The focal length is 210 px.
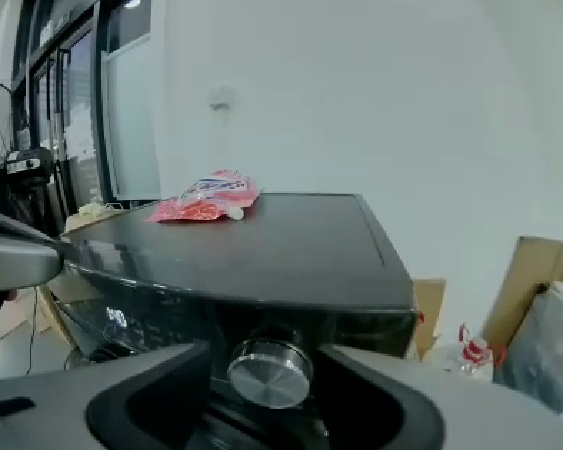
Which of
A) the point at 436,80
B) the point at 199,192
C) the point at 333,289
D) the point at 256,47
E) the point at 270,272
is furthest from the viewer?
the point at 256,47

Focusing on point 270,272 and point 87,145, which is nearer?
point 270,272

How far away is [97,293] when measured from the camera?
18.6 cm

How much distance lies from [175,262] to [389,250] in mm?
220

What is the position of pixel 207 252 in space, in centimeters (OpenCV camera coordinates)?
(-8.1, 2.9, 22.7)

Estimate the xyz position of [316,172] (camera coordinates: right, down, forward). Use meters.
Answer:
(0.137, -0.206, 0.833)

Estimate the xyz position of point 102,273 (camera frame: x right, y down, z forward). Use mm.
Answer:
(-186, 48, 177)

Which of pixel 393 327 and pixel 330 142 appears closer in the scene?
pixel 393 327

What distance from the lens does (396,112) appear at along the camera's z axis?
698 mm

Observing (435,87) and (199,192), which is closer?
(199,192)

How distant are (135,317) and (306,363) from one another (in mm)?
169

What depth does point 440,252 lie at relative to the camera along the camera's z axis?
785 mm

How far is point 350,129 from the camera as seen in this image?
0.757 meters

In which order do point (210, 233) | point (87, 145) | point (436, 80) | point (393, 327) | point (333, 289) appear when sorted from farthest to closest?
point (87, 145) > point (436, 80) > point (210, 233) > point (333, 289) > point (393, 327)

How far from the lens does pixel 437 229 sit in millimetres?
768

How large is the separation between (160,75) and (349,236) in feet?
3.815

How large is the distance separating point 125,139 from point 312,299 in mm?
1901

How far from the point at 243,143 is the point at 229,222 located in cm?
62.9

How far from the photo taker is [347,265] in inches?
7.46

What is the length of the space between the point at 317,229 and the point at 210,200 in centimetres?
20.6

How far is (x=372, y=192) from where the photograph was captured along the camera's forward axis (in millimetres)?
800

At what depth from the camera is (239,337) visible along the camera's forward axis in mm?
148

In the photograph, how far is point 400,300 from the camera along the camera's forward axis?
0.133m
